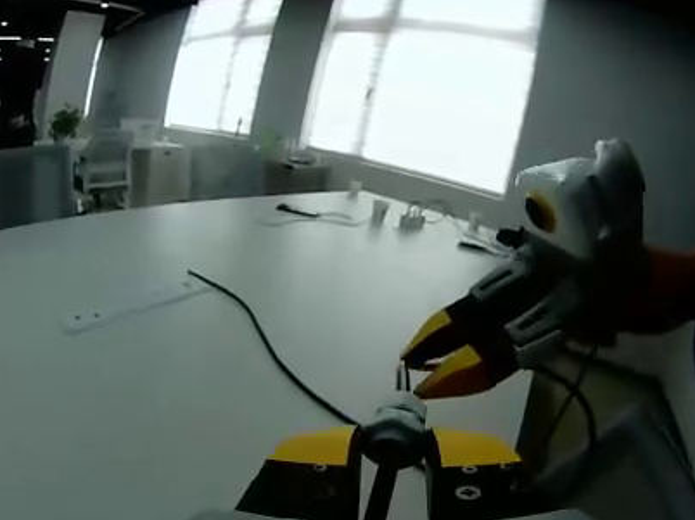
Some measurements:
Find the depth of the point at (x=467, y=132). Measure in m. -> about 2.32 metres
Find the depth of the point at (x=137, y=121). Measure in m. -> about 3.01 metres
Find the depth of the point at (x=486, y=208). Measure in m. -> about 2.30 metres
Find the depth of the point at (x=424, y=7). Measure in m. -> about 2.30 metres
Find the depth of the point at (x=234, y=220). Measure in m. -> about 1.13 metres
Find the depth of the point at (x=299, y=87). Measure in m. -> about 2.95 metres
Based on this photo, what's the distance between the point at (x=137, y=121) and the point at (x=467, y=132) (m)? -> about 3.04 metres
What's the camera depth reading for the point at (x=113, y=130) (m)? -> about 2.75 metres
